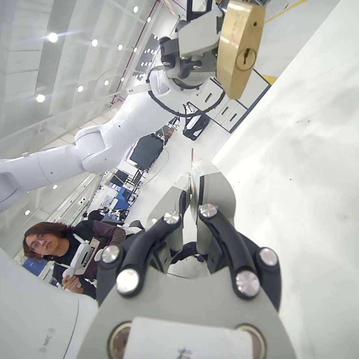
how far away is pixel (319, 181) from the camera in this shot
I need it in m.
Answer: About 0.192 m.
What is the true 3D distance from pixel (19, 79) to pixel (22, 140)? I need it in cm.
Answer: About 154.7 cm.
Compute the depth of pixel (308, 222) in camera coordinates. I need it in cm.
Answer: About 18.2 cm.
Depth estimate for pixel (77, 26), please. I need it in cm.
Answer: About 314.8 cm.
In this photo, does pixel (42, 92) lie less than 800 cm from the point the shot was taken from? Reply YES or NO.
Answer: YES.
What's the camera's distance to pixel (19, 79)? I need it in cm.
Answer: About 283.2 cm.
